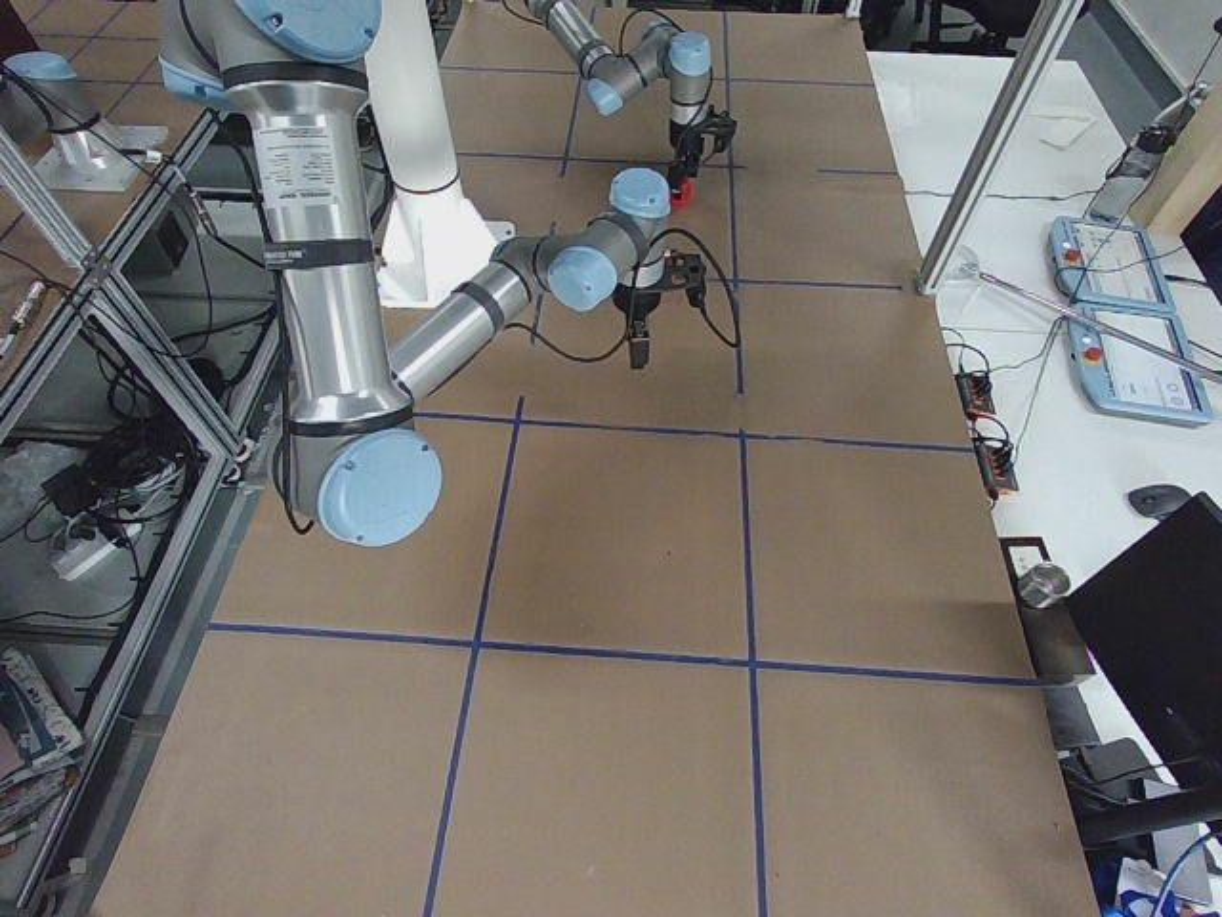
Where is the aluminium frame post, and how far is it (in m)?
(1051, 29), 1.017 m
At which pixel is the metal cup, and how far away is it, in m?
(1039, 585), 1.085 m
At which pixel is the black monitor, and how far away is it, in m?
(1148, 627), 0.861 m
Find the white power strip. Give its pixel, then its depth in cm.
(77, 560), 186.9 cm
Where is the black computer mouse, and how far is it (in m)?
(1159, 501), 1.257 m
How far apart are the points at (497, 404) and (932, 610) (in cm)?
79.0
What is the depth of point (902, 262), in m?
1.495
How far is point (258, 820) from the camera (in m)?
0.892
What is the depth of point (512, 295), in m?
0.916
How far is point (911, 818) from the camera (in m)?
0.894
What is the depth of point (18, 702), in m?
1.570
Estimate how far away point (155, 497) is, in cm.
199.1
